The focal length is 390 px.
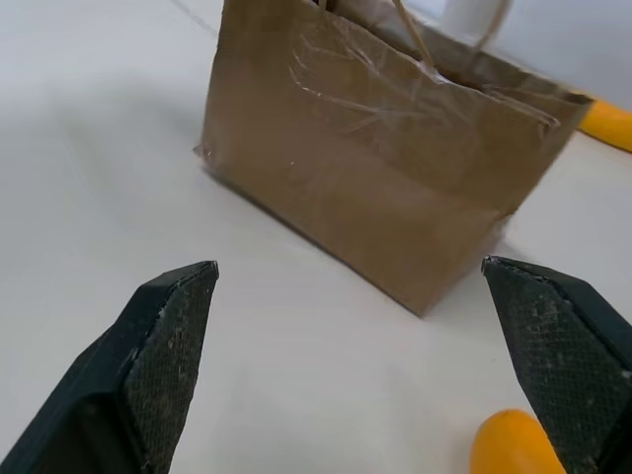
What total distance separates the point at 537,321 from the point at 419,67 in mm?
153

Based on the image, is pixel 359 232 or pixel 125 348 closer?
pixel 125 348

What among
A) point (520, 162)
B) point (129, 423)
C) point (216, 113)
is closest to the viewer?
point (129, 423)

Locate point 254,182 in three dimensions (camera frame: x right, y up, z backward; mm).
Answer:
(-39, 38, -271)

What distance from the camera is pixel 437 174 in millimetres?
205

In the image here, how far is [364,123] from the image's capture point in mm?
216

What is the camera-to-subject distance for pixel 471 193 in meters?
0.201

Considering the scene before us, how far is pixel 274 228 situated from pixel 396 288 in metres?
0.095

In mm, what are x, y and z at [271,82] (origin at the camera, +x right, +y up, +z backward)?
(-24, 94, -236)

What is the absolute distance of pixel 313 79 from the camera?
0.727 feet

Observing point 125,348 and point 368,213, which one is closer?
point 125,348

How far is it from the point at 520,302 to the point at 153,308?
0.246 feet

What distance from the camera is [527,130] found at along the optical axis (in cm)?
17.8

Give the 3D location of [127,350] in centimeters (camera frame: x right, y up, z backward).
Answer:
(-2.9, -1.8, -6.1)

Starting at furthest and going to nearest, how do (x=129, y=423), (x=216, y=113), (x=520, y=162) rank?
(x=216, y=113)
(x=520, y=162)
(x=129, y=423)

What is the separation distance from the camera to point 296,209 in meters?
0.262

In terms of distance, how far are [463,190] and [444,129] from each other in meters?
0.033

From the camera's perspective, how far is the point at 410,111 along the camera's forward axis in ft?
0.660

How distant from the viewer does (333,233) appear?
25.4 centimetres

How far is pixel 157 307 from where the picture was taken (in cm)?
6.9

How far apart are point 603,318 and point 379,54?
17.2 cm
